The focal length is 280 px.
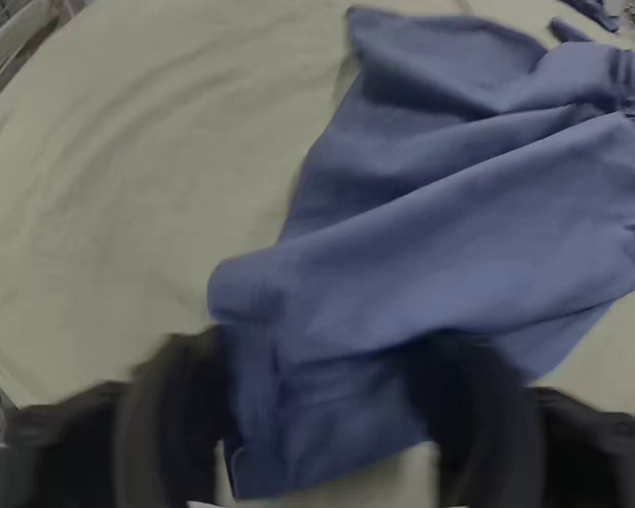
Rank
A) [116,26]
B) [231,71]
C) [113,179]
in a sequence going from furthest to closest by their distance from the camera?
[116,26]
[231,71]
[113,179]

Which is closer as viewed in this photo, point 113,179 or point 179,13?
point 113,179

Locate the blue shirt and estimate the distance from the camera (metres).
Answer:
[461, 216], 0.140 metres

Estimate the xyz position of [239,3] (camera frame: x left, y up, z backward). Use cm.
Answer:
(9.4, 27.4, -21.8)

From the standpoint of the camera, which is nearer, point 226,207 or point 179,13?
point 226,207

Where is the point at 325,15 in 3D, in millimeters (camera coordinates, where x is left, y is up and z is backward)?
(-5, 223, -197)

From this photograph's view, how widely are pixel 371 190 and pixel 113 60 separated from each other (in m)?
0.311

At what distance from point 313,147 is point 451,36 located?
0.215 m

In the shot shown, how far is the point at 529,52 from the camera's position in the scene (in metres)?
0.160

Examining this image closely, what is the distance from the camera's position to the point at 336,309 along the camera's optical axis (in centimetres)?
13.2

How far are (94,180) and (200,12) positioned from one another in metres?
0.235

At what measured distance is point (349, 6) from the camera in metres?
0.202

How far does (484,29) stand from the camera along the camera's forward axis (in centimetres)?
18.2

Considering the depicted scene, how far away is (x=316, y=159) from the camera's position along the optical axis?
135 mm

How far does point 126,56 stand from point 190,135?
0.603ft

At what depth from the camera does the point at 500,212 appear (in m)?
0.141

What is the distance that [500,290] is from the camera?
125 millimetres

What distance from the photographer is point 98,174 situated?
0.489 ft
